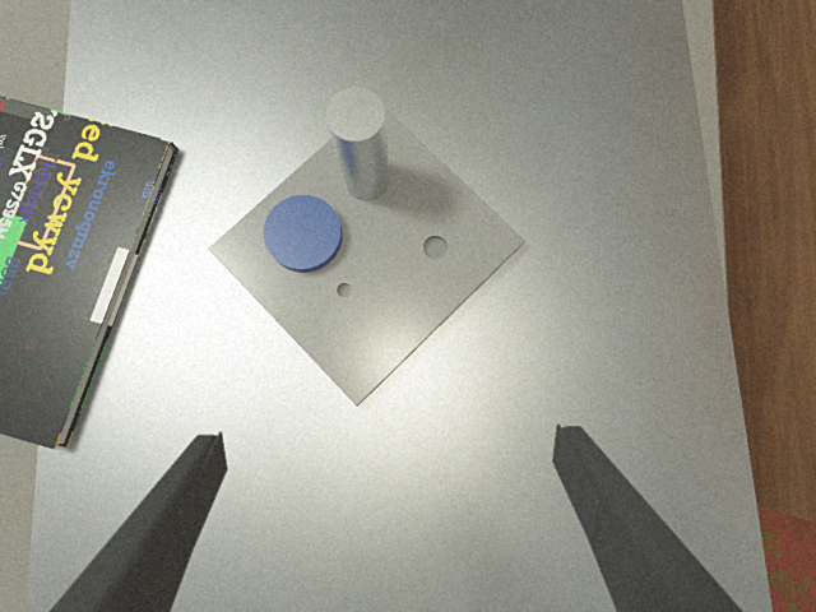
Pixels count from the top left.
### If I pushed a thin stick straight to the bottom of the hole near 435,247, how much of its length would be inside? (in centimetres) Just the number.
0.4

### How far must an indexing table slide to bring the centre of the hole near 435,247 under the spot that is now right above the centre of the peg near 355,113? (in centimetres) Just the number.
4.8

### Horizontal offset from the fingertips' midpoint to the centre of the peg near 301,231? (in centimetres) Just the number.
10.0

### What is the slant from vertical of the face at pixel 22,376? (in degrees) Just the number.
90

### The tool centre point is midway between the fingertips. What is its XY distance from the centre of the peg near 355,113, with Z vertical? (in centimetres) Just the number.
11.9

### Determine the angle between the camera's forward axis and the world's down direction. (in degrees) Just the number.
10

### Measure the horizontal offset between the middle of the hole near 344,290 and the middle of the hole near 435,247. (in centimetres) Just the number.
4.9

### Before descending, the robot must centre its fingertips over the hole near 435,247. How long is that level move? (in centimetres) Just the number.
8.5

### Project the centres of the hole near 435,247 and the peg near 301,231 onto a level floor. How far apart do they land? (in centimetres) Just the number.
6.4

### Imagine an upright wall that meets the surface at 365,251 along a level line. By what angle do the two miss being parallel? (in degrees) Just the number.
90

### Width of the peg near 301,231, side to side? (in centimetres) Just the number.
3.7

